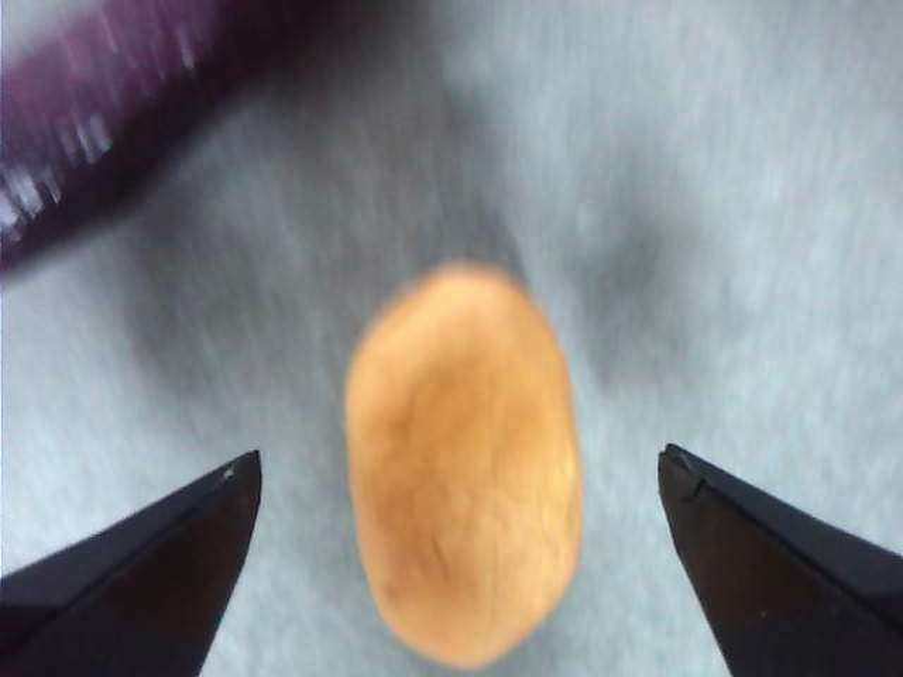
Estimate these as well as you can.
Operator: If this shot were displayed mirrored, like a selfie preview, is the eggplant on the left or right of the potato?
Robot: right
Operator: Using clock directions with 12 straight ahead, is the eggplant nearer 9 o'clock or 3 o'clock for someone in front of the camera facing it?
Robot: 3 o'clock
